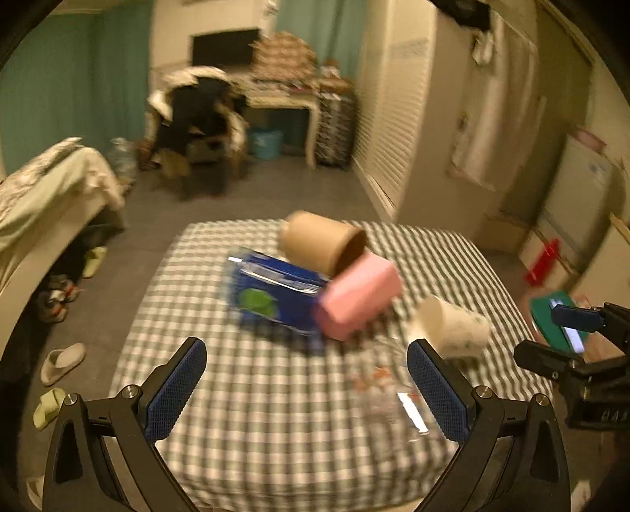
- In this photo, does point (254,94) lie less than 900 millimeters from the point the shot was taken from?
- No.
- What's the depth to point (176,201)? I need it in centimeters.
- Roughly 152.6 centimeters.
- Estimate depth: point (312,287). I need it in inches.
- Roughly 9.2 inches.
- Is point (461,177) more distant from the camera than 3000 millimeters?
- No.
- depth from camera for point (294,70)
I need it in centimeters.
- Roughly 177.4 centimeters.
